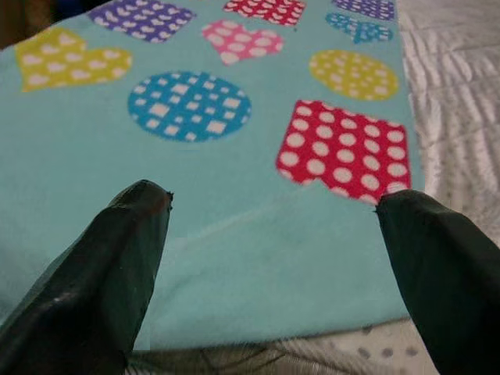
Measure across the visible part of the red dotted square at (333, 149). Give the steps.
True size ≈ 13.4 cm
Edges: (285, 135), (409, 171)
Apparent size = √((409 - 285)² + (171 - 135)²) = 129 px
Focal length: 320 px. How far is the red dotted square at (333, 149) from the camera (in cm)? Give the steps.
Depth = focal length × true size / apparent size = 320 × 13.4 / 129 = 33.2 cm
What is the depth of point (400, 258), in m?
0.088
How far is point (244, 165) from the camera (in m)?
0.301
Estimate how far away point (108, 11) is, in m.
0.462
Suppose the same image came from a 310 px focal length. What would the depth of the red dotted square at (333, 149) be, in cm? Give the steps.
Depth = focal length × true size / apparent size = 310 × 13.4 / 129 = 32.2 cm
